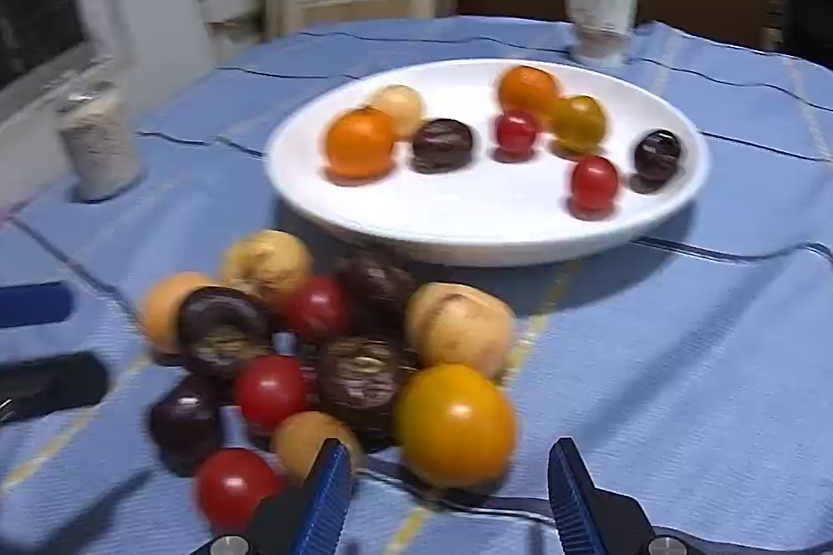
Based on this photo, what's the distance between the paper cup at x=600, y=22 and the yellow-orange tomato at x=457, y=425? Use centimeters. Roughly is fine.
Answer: Around 45 centimeters.
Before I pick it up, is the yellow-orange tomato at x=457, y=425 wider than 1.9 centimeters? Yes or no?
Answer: Yes.
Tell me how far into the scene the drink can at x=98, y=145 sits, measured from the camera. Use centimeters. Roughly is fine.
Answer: Around 32 centimeters.
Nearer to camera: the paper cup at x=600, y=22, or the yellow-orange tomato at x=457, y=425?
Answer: the yellow-orange tomato
